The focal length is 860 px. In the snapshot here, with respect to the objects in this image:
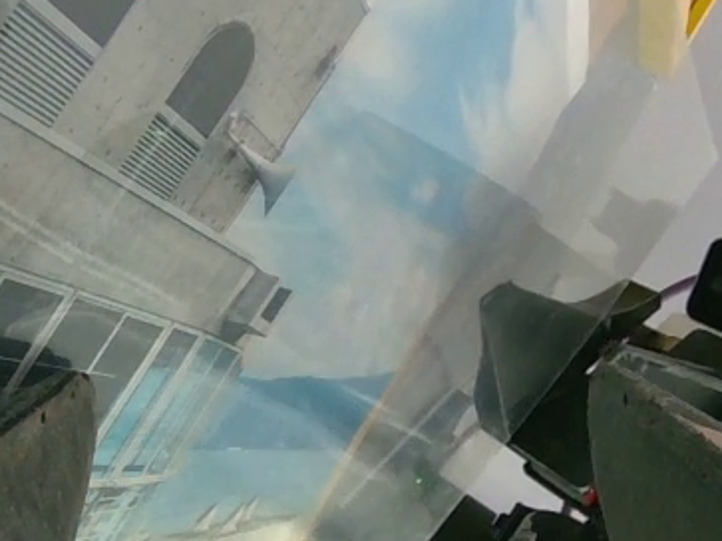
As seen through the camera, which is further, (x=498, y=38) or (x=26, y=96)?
(x=498, y=38)

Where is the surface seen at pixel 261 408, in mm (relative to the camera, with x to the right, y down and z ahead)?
(-29, 40, 245)

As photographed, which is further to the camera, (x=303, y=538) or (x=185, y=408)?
(x=303, y=538)

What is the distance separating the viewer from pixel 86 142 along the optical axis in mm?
118

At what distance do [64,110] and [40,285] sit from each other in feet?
0.10

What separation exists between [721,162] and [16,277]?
0.63 m

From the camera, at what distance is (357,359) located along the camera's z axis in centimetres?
30.4

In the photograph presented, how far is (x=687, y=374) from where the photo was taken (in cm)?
31.0

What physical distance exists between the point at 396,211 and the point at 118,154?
0.14 metres

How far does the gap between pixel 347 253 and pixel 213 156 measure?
3.60 inches

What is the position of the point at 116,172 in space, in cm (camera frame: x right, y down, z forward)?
(-3.7, -1.5, 12.8)

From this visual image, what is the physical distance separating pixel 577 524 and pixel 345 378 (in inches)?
9.61

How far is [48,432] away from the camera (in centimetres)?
12.5

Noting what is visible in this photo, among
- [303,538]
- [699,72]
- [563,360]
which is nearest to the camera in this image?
[563,360]

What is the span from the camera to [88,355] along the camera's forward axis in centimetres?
14.9

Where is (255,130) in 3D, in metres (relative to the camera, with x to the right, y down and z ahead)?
(-0.019, -0.026, 0.156)

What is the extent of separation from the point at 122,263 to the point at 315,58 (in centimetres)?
5.3

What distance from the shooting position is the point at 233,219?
168mm

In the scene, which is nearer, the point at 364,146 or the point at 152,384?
the point at 152,384

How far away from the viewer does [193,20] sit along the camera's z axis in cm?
12.4

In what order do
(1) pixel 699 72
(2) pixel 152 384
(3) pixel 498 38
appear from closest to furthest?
(2) pixel 152 384, (3) pixel 498 38, (1) pixel 699 72

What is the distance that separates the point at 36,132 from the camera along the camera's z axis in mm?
109

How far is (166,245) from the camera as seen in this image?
0.15m
